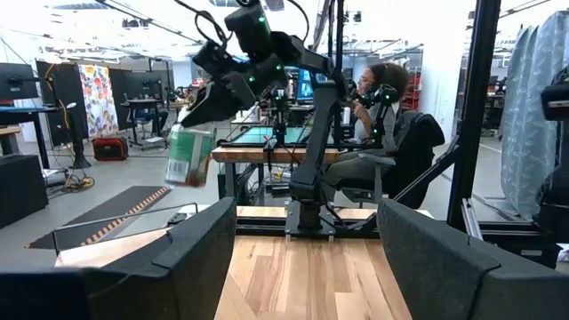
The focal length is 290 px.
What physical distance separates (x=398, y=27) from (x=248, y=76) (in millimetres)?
5242

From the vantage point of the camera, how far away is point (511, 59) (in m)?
2.590

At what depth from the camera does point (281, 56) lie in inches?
19.78

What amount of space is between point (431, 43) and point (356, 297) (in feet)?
17.077

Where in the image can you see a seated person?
(389, 78)

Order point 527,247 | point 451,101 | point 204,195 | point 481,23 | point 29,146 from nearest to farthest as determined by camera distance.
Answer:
1. point 481,23
2. point 527,247
3. point 204,195
4. point 29,146
5. point 451,101

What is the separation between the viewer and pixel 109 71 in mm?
5246

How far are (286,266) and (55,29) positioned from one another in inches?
237.25

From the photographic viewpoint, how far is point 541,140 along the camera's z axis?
91.85 inches

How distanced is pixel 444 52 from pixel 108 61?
5.834 metres

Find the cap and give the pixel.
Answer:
[186, 116]

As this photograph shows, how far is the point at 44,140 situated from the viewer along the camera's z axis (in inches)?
147.42

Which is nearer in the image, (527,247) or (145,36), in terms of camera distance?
(527,247)

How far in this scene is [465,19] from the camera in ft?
13.833

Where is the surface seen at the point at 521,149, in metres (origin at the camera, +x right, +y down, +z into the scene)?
(2.000, -0.107, 2.422)

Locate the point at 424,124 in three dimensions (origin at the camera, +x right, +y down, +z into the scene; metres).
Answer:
(0.759, -0.211, 1.575)

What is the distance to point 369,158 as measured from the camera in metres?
1.613

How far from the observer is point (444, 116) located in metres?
4.665

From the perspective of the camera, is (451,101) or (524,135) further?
(451,101)
